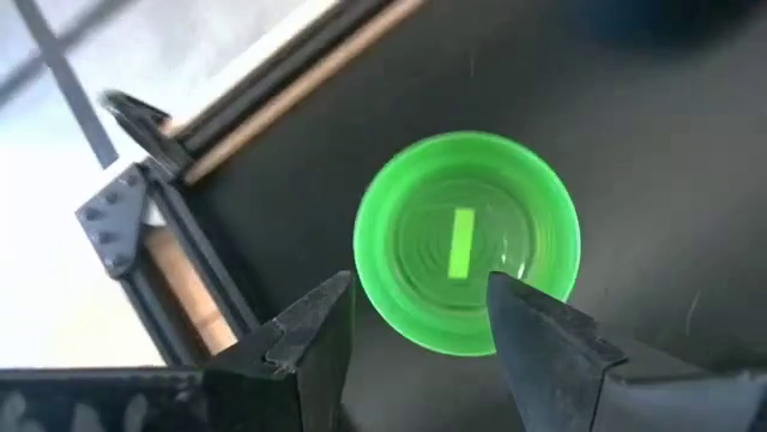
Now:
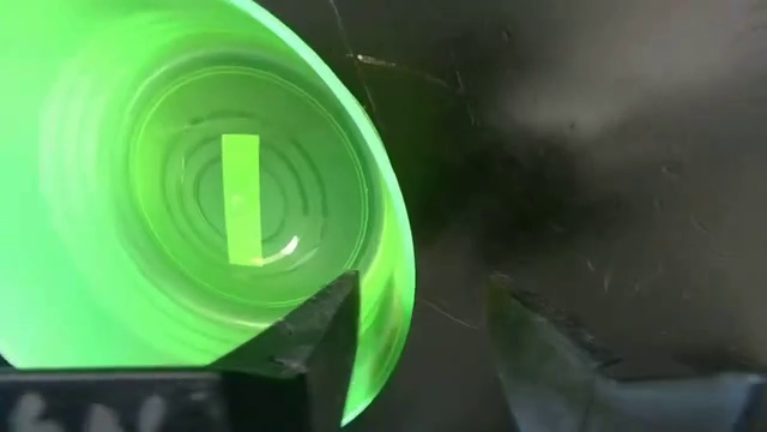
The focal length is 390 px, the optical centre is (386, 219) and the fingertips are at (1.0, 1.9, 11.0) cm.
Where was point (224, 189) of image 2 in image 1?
[453, 235]
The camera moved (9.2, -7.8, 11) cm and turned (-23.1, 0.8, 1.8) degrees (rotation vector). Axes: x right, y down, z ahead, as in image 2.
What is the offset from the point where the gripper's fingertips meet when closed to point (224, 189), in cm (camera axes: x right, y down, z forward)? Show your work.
Same point in image 1: (453, 235)
Lens distortion: small
Corrected for the turn = (453, 235) rotated by (23.1, -0.8, -1.8) degrees = (450, 69)
Parallax in x = 450 − 224 = 226 px
Pixels from centre = 450 − 386 = 64 px
Depth = (focal length × move right − pixels from centre × move ahead) ÷ parallax = (390 × 9.2 − 64 × 11) ÷ 226 = (3588 − 704) ÷ 226 = 2884 ÷ 226 = 12.8 cm
Right of the camera = (x − centre x) × depth ÷ focal length = (224 − 386) × 12.8 ÷ 390 = -5.3 cm
Down from the camera = (y − centre y) × depth ÷ focal length = (189 − 219) × 12.8 ÷ 390 = -1.0 cm
From the fingertips = (right, down, depth) − fingertips = (-5.3, -1.0, 12.8) − (1.0, 1.9, 11.0) = (-6.3, -2.9, 1.8) cm
Between the fingers? no
